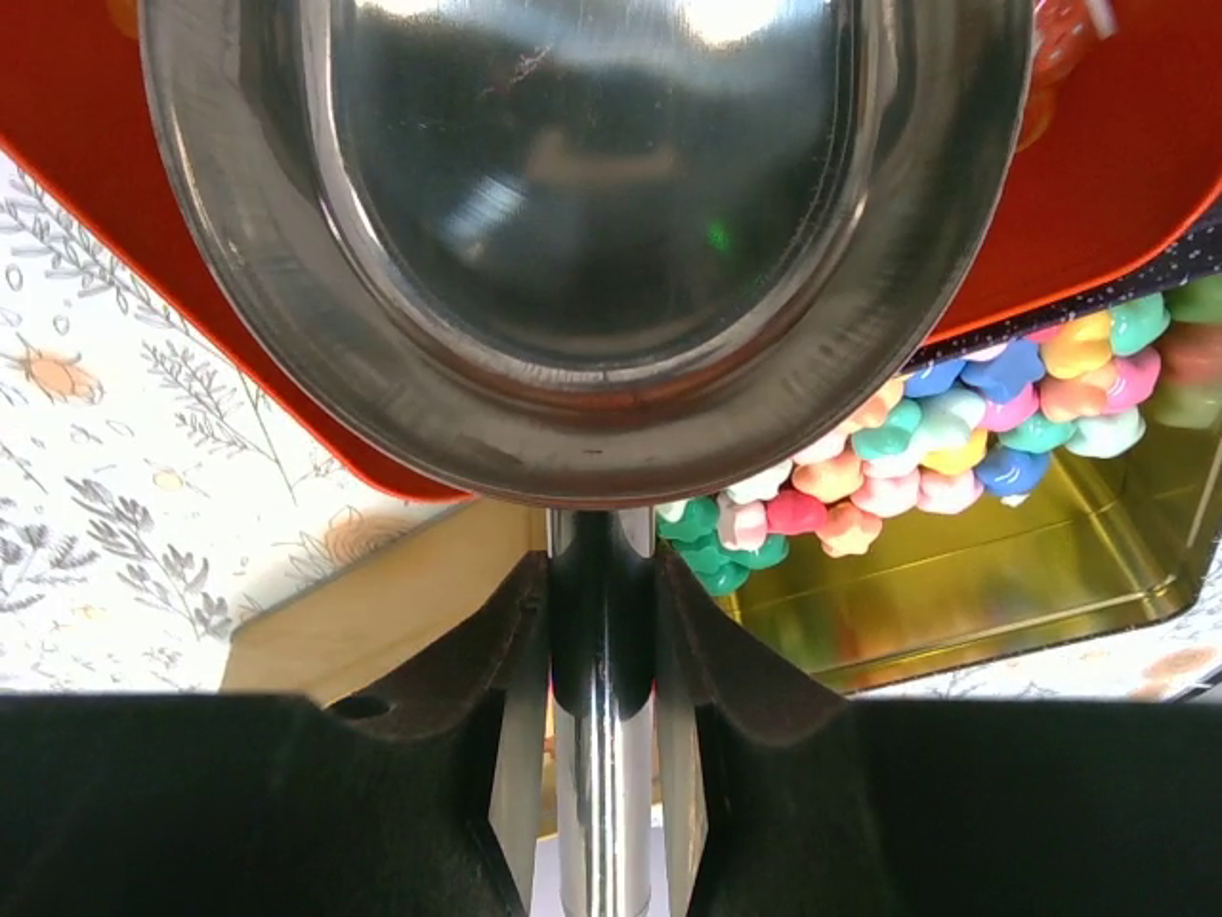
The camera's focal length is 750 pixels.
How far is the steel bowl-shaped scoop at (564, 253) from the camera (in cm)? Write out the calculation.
True span ≈ 10.5 cm
Edges: (205, 253), (972, 253)
Span in pixels = 972 − 205 = 767 px
Depth = focal length × true span ÷ span in pixels = 750 × 10.5 ÷ 767 = 10.3 cm
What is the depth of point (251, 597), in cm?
30.4
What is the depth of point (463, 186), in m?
0.108
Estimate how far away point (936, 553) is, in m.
0.301
